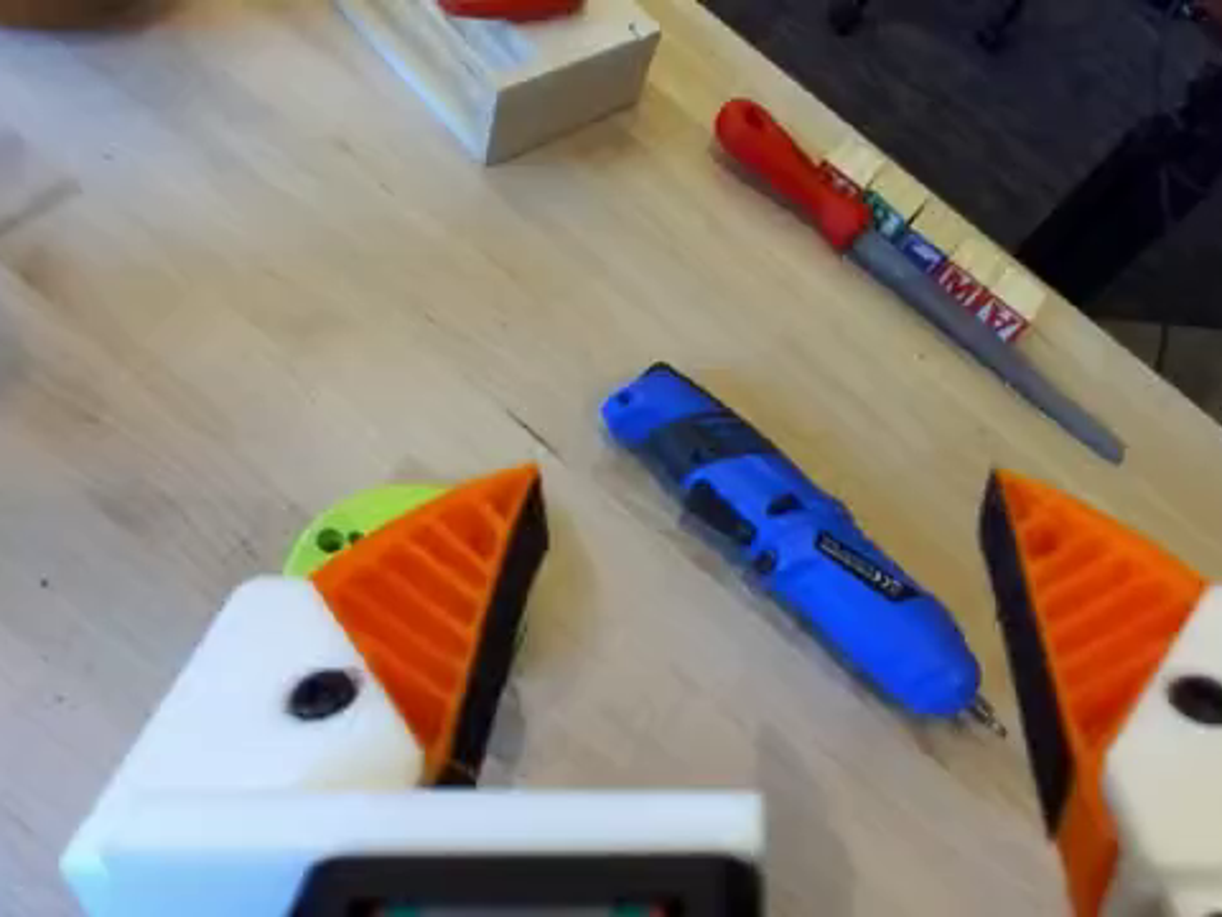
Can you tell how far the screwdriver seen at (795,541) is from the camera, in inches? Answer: 15.7 inches
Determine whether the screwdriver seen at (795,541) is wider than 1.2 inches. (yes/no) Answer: Yes
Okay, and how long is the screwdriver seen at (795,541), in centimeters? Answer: 22.6 centimeters
